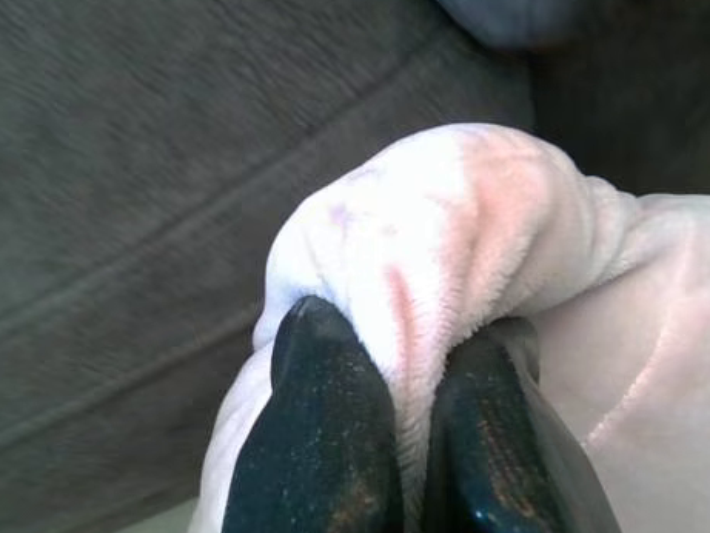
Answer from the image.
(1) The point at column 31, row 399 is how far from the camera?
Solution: 20.7 cm.
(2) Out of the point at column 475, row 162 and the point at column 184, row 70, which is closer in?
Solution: The point at column 475, row 162.
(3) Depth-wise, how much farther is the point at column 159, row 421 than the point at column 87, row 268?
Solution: 4.7 cm.
